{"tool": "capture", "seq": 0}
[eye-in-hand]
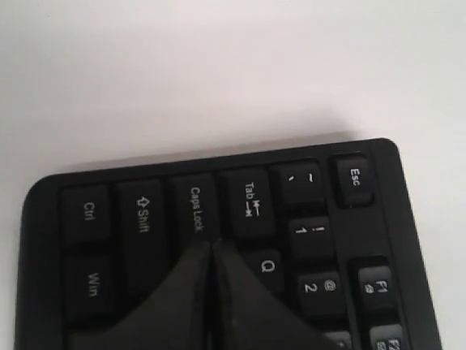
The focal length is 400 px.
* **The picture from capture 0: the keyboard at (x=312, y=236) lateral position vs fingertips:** 0.036 m to the right
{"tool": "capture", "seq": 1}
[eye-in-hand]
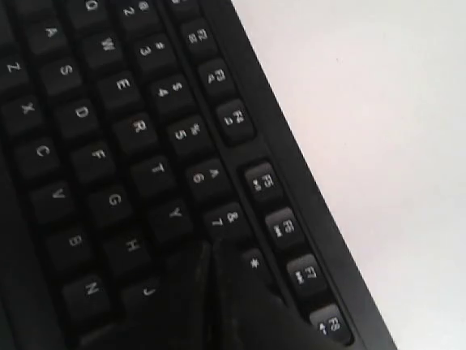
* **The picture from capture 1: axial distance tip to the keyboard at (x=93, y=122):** 0.055 m
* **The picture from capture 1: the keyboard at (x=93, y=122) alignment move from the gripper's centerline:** 0.045 m to the left, 0.039 m up
